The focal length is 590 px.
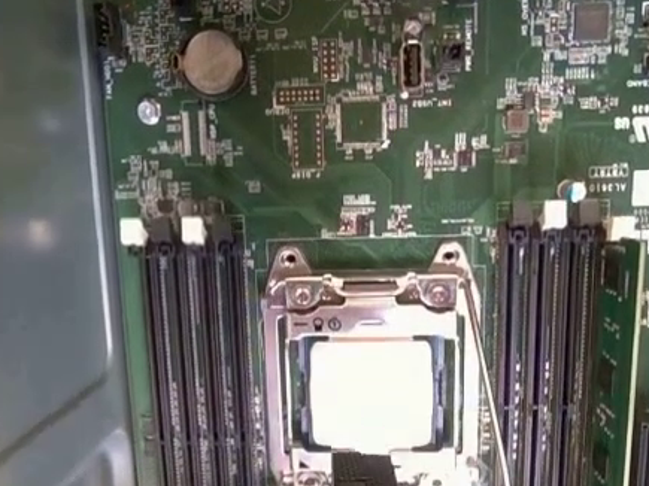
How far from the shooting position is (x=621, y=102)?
0.196m

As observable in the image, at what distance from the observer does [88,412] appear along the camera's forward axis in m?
0.188

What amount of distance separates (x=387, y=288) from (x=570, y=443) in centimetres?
8.7

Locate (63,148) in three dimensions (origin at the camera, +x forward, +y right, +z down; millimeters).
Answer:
(183, -80, -29)

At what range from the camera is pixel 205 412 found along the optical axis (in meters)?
0.212

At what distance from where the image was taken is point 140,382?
0.212 meters

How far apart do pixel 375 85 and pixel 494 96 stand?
0.129 ft

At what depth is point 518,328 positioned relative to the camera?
0.202 m

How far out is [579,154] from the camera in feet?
0.651

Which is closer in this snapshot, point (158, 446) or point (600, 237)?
point (600, 237)

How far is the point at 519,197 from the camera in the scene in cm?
20.1

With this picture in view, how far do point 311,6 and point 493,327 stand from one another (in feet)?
0.406

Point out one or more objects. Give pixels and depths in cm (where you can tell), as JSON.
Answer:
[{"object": "cpu", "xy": [369, 394], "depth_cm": 20.2}, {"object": "green board", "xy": [434, 122], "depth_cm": 20.0}, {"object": "cover", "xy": [360, 318], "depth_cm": 20.0}, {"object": "thin wire lever", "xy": [488, 391]}]

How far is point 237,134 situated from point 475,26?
0.279 feet

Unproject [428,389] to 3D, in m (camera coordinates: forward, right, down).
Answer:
(0.202, 0.036, 0.051)

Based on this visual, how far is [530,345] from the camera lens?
0.202m
